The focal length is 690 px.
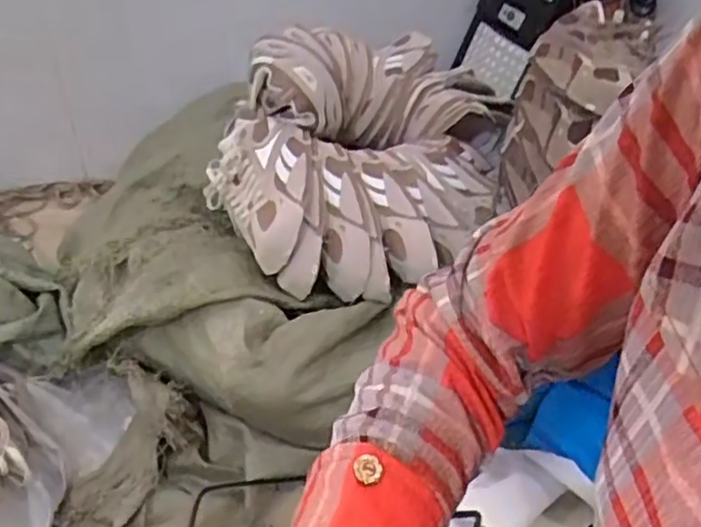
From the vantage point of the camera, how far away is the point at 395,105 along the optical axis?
1.056 m

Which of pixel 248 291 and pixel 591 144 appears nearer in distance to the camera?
pixel 591 144

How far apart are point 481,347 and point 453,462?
0.180 ft

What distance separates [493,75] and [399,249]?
703 millimetres

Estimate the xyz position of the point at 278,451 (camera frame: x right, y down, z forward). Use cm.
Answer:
(-8.8, 23.0, 84.9)

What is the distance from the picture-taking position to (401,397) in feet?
1.043

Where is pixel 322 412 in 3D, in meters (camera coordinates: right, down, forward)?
(-0.032, 0.173, 0.806)

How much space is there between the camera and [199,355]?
2.704 feet

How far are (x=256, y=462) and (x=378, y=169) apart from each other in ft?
1.337

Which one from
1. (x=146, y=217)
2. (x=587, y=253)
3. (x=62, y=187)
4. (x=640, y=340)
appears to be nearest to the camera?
(x=640, y=340)

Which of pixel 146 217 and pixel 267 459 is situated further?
pixel 146 217

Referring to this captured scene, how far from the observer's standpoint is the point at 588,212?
0.273m

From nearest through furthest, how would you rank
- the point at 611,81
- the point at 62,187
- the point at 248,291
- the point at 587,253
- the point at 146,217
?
the point at 587,253 → the point at 611,81 → the point at 248,291 → the point at 146,217 → the point at 62,187

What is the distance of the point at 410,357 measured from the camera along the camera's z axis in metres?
0.329

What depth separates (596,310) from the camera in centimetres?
28.9

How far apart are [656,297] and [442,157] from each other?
0.802m

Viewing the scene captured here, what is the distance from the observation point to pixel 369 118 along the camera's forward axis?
105.3cm

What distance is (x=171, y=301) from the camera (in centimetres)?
85.7

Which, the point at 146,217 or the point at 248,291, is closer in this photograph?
the point at 248,291

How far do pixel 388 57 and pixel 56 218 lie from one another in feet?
2.386

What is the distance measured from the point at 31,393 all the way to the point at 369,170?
20.84 inches

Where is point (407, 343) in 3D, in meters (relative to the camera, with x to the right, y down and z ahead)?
(0.028, 0.039, 0.338)

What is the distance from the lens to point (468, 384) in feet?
1.061
